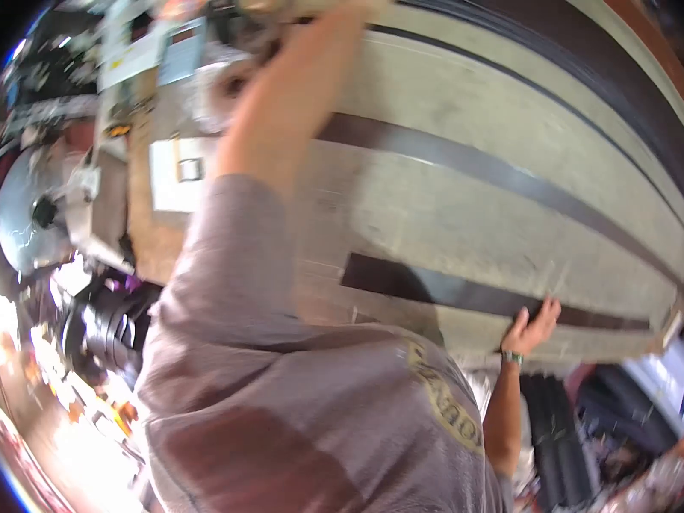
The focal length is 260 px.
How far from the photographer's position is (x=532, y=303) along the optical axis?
1.446 feet

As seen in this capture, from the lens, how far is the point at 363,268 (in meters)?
0.45

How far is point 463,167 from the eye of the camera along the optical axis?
0.37 metres

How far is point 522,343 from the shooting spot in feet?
1.47

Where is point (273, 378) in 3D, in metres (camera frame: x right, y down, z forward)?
(-0.040, 0.068, 0.134)

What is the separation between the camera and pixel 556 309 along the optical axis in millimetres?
428

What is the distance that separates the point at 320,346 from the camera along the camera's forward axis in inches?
7.33

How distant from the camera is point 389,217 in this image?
1.374 ft

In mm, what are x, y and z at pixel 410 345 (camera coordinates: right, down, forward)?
(71, 93, 257)

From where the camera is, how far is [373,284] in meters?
0.46

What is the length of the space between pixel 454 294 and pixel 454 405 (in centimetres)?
28.4

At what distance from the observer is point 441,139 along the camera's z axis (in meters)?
0.36

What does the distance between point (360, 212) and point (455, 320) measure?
0.29 metres

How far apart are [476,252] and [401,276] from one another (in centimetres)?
14.3

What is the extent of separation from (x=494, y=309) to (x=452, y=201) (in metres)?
0.25

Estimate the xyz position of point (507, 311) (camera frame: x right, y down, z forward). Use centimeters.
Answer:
(34.1, 11.3, 45.8)
